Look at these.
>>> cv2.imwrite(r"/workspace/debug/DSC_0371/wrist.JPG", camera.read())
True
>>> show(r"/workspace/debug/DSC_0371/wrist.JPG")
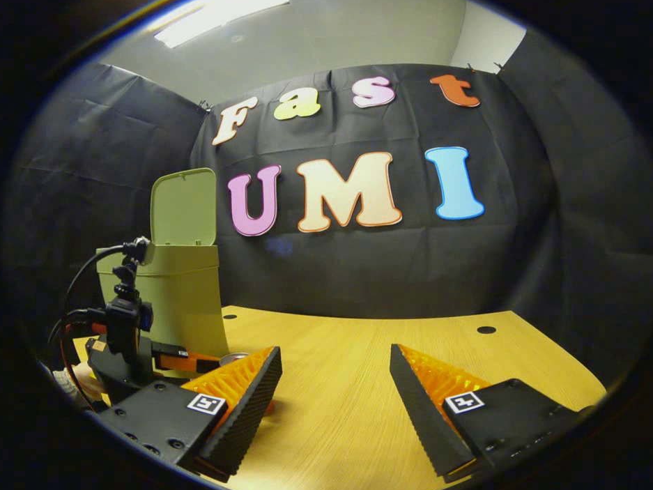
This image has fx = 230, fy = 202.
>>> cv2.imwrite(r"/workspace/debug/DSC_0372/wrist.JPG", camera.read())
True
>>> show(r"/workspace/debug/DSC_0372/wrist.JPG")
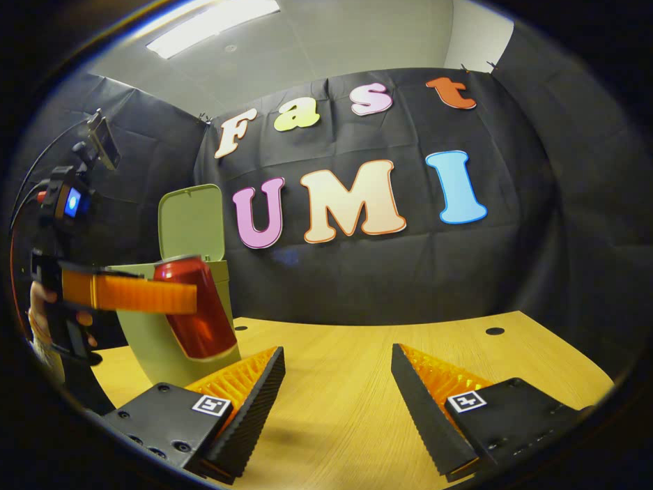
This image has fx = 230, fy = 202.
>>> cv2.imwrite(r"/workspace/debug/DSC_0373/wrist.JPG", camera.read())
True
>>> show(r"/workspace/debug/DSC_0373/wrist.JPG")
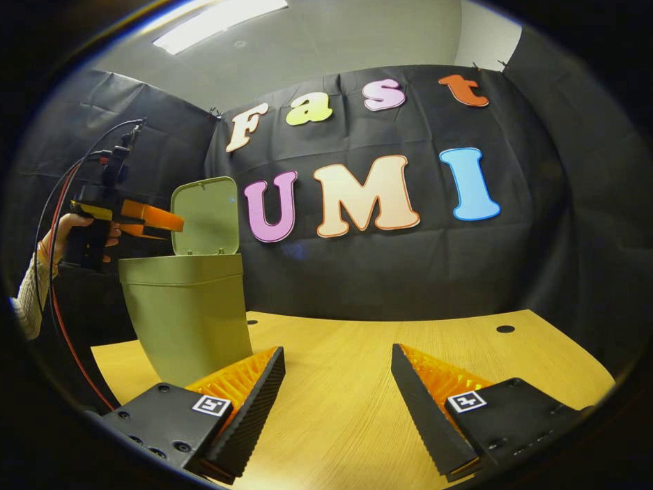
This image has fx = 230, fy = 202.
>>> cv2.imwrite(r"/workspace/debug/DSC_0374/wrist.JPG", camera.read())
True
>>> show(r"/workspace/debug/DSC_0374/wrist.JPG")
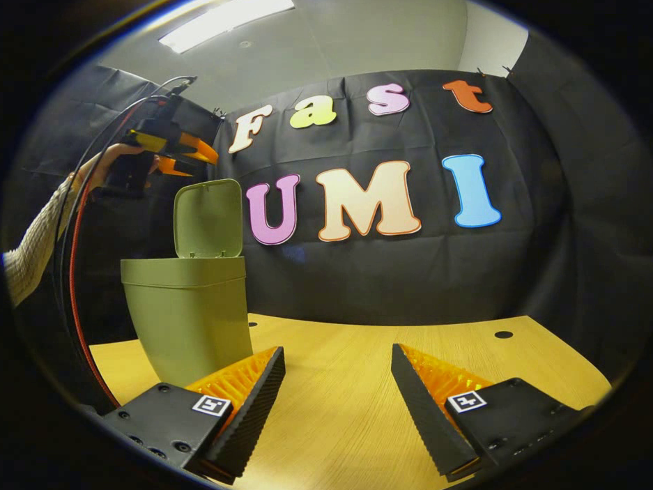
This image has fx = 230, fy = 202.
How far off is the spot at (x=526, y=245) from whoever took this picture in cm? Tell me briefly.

Roughly 52.2 centimeters from the viewpoint.

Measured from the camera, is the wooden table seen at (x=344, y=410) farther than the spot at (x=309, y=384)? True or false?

false

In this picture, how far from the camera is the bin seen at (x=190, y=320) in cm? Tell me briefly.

Roughly 26.8 centimeters.

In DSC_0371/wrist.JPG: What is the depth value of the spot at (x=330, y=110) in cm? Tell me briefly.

82.8 centimeters.

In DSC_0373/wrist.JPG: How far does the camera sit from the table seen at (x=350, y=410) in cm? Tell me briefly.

Roughly 25.3 centimeters.

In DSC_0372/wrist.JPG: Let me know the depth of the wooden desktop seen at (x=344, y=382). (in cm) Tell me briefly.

About 35.7 centimeters from the camera.

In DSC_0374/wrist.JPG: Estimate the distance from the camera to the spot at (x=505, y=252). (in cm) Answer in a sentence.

The depth is 55.9 centimeters.

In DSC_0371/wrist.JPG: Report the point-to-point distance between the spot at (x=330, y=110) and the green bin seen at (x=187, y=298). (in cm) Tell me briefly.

About 97.9 centimeters apart.

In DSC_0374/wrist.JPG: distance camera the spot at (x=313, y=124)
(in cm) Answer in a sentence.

I'd say 93.2 centimeters.

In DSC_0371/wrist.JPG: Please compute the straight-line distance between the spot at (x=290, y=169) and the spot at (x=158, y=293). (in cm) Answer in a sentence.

That's roughly 77.3 centimeters.

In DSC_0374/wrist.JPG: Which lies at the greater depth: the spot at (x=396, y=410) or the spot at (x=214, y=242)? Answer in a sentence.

The spot at (x=214, y=242) is further.

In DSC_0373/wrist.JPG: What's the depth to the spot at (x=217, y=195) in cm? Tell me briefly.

About 46.7 centimeters from the camera.

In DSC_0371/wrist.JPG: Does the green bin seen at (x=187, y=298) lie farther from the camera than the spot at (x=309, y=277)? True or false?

false

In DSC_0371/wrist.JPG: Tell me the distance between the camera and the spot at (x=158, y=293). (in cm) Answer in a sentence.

I'd say 24.6 centimeters.

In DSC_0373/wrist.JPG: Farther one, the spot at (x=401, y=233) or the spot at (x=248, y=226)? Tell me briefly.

The spot at (x=248, y=226), by depth.

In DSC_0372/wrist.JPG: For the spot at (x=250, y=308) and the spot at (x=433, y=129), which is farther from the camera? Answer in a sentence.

I think the spot at (x=250, y=308).

